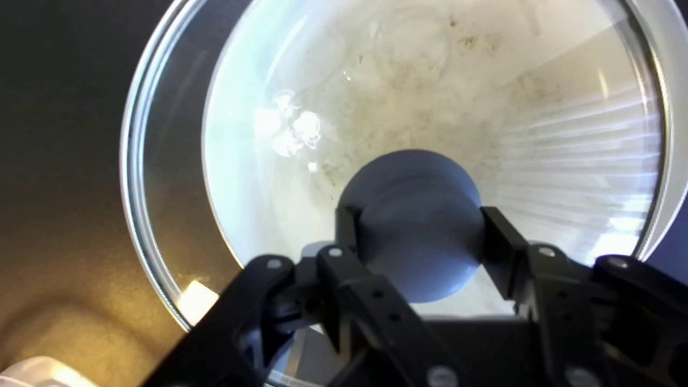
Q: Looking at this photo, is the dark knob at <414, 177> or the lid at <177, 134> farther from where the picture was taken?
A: The lid.
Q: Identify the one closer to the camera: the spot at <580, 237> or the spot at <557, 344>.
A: The spot at <557, 344>.
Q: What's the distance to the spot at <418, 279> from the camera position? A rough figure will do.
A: 6in.
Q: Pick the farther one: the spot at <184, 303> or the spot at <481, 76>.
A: The spot at <481, 76>.
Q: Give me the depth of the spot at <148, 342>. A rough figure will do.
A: 16in.
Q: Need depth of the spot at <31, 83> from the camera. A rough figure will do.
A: 12in.
